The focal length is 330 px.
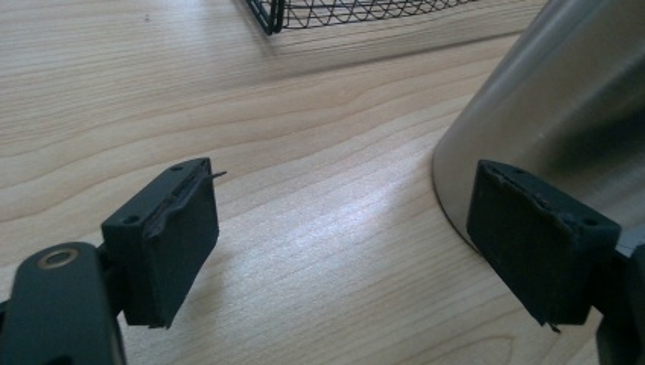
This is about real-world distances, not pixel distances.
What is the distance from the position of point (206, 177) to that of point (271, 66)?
101 millimetres

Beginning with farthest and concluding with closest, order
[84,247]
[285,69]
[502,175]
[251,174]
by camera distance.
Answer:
1. [285,69]
2. [251,174]
3. [502,175]
4. [84,247]

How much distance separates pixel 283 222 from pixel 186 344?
0.05 m

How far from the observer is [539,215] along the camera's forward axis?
0.07 m

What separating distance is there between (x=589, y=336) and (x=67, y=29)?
10.56 inches

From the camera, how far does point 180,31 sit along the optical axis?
176 mm

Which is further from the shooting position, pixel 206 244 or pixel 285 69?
pixel 285 69

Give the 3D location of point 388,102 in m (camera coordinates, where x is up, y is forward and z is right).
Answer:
(0.043, 0.176, 0.035)

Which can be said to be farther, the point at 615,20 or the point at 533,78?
the point at 533,78

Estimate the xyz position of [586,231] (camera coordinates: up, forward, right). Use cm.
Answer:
(-1.0, 6.4, 5.2)

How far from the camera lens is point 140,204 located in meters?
0.07

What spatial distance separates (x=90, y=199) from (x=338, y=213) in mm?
94

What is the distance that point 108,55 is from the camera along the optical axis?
0.520 feet

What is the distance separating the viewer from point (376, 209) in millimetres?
141

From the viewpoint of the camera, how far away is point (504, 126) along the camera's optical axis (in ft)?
0.34

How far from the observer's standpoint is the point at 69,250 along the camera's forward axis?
6.6 cm

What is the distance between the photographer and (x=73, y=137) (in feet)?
0.44
